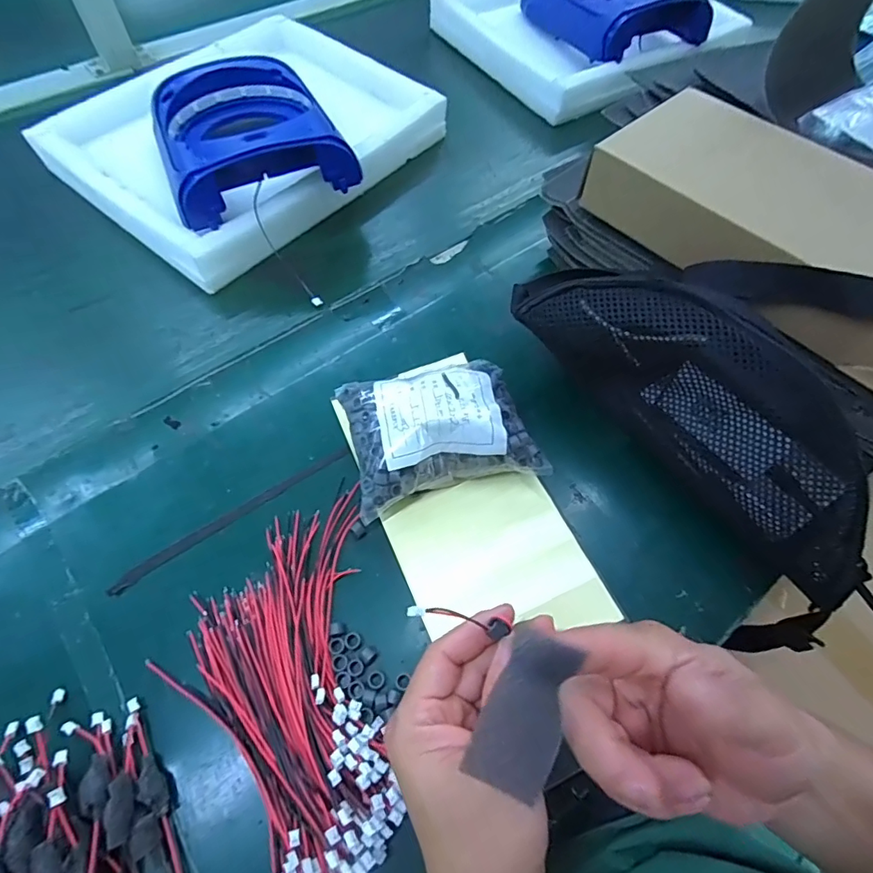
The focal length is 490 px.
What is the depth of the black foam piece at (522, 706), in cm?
17.7
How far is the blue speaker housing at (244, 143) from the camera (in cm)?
48.5
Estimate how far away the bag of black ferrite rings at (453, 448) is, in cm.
36.4
